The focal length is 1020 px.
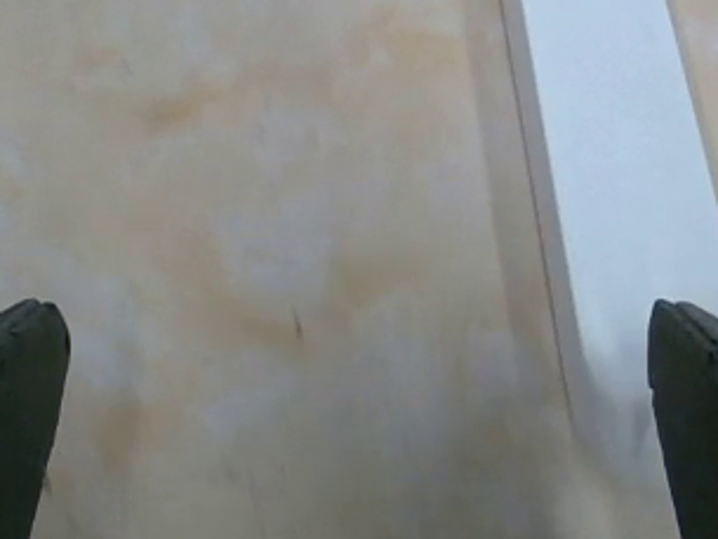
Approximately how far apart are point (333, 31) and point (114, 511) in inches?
4.45

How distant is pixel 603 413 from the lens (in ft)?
0.582

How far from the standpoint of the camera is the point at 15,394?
0.130 m

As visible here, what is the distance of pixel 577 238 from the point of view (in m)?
0.179

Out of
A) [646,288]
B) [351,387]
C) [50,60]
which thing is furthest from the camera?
[50,60]

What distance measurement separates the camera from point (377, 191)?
0.696ft

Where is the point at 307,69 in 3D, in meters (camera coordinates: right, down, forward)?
(-0.012, -0.045, 0.226)

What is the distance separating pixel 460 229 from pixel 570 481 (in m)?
0.054

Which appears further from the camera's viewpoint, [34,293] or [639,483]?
[34,293]

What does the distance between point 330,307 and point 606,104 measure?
66mm

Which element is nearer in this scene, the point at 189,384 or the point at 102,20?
the point at 189,384

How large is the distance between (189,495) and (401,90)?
3.75 inches

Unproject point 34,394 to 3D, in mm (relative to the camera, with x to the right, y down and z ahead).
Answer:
(-44, 17, 138)

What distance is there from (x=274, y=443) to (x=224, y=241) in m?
0.044

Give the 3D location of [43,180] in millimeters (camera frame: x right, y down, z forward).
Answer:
(-69, -20, 222)

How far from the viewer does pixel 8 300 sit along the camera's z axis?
21.1 centimetres

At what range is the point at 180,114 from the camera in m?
0.225

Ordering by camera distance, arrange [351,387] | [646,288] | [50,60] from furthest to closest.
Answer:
[50,60], [351,387], [646,288]

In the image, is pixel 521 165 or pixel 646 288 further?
pixel 521 165

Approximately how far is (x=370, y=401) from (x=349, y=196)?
44 millimetres

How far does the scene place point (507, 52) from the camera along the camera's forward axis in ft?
0.729

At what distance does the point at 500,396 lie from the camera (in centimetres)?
19.3

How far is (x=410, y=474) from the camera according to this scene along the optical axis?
0.620 ft
